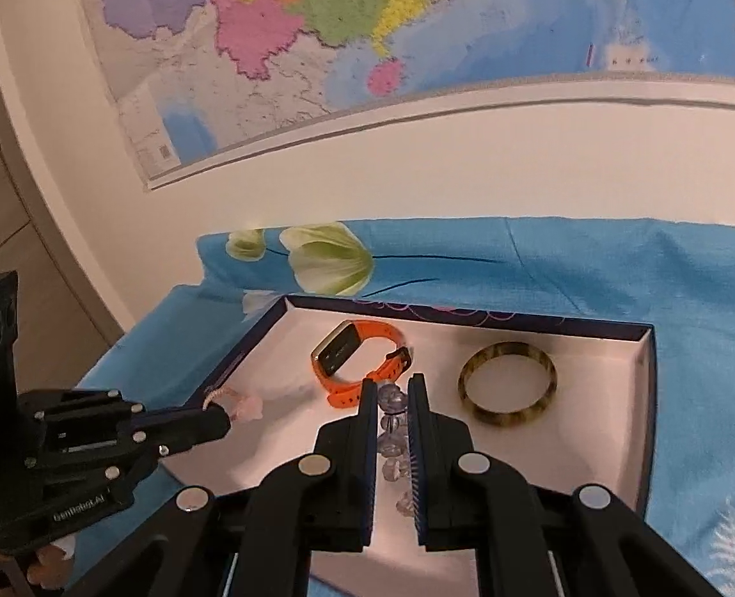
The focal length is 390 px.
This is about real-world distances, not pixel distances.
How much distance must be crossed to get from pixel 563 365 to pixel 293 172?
32.3cm

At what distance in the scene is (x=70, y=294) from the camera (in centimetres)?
105.0

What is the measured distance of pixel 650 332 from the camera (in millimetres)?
184

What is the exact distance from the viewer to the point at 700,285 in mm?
212

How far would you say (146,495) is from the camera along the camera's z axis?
24.5 centimetres

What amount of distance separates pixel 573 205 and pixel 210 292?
1.391 feet

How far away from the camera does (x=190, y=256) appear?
65.8 cm

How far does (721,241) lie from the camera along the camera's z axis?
7.68 inches

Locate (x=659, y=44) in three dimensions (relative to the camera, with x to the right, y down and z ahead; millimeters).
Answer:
(184, -163, 157)

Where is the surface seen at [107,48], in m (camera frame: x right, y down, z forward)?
(-0.420, -0.389, 0.423)

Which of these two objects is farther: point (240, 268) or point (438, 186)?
point (240, 268)

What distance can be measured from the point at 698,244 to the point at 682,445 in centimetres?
15.0

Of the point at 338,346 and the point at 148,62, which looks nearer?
the point at 338,346

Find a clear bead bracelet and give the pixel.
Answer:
[391, 430]

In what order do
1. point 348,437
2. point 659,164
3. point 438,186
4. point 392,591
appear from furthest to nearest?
point 438,186 > point 659,164 > point 392,591 > point 348,437

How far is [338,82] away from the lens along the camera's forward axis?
0.996ft

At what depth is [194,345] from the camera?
0.392 metres

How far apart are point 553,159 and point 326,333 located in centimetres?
23.0
